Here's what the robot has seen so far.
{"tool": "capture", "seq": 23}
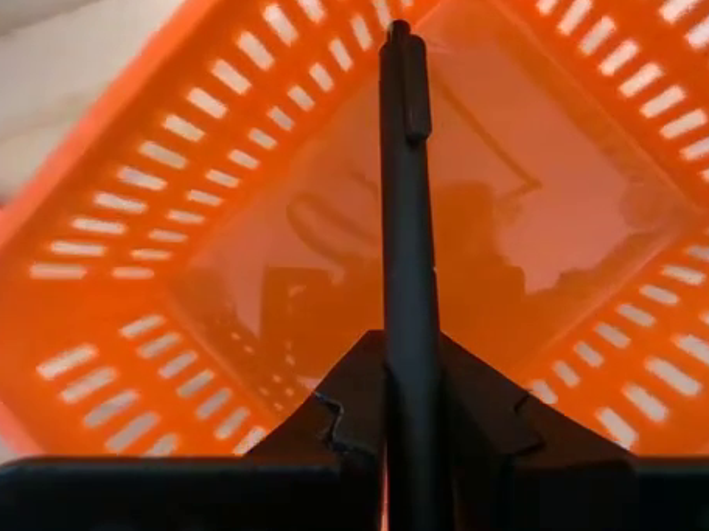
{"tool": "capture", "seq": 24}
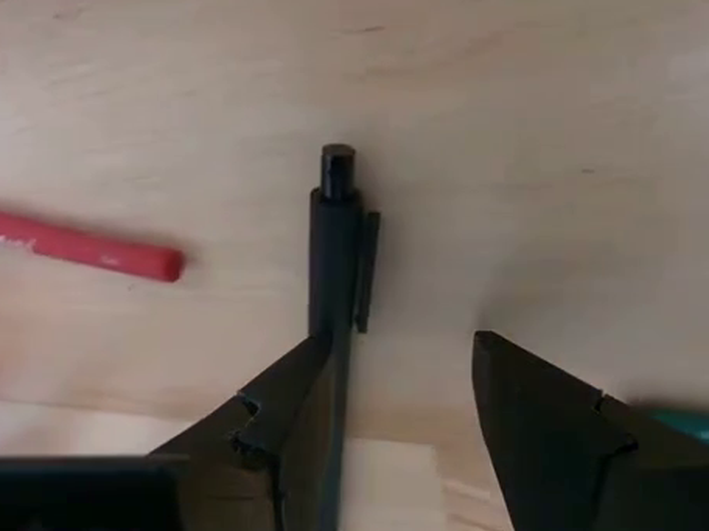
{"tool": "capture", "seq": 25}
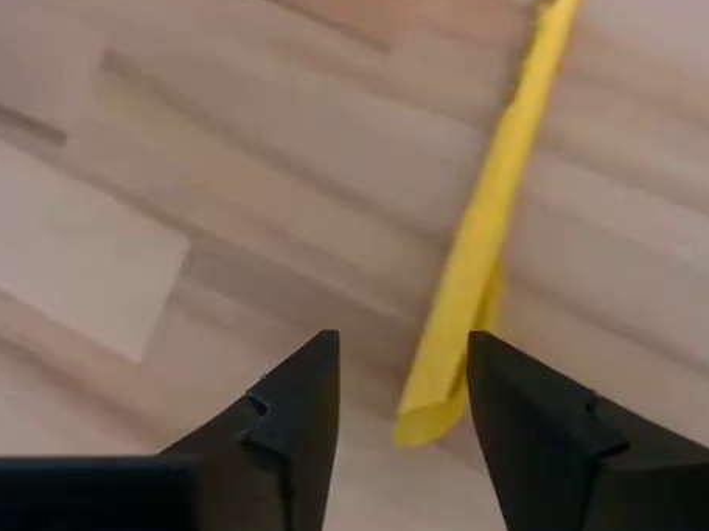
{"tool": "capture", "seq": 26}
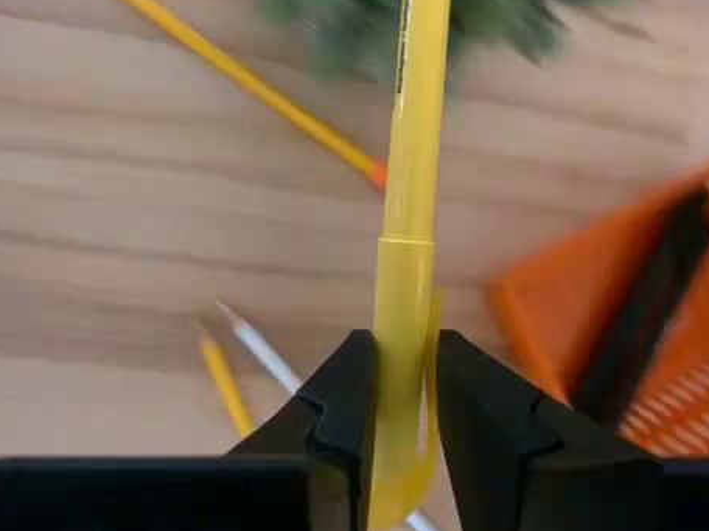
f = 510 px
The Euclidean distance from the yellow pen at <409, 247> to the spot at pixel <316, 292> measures 0.141 m.
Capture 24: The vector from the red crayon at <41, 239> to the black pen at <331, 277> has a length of 0.079 m.
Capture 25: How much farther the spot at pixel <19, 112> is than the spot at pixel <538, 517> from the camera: 0.084 m.
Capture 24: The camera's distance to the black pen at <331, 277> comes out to 0.105 m.
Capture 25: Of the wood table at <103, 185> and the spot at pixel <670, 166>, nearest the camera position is the spot at pixel <670, 166>.
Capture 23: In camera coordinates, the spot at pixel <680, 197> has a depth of 0.125 m.
